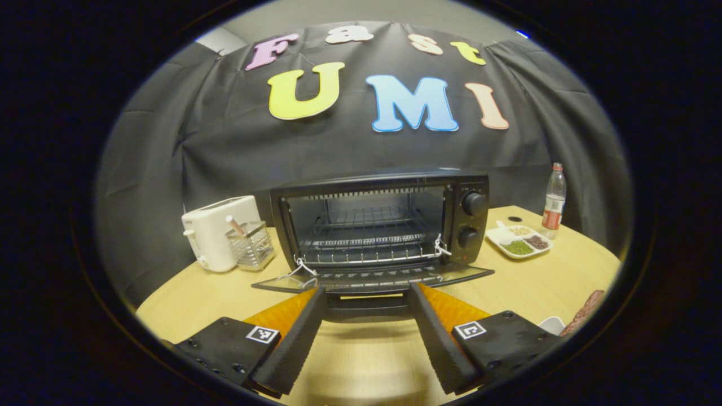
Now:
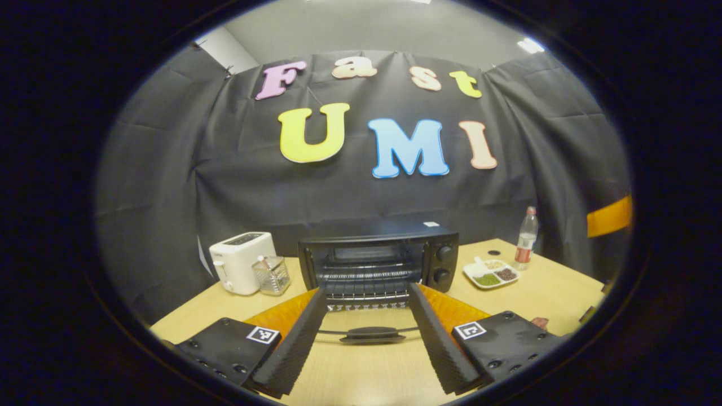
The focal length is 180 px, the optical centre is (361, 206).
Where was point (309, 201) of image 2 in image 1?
[300, 161]
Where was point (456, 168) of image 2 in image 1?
[465, 125]
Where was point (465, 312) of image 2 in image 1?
on the gripper
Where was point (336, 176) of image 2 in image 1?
[331, 131]
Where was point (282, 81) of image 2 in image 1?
[273, 51]
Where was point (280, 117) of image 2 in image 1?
[269, 81]
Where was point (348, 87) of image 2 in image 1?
[342, 50]
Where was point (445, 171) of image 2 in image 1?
[455, 127]
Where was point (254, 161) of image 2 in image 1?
[241, 125]
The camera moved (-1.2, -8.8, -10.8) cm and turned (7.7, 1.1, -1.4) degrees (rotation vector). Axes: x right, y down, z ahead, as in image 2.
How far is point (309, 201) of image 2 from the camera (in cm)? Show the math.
Same point in image 1: (300, 161)
Lens distortion: too large to triangulate
Estimated depth ≈ 77.0 cm
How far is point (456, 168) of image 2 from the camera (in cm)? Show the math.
Same point in image 1: (465, 125)
Lens distortion: too large to triangulate
Estimated depth ≈ 78.3 cm
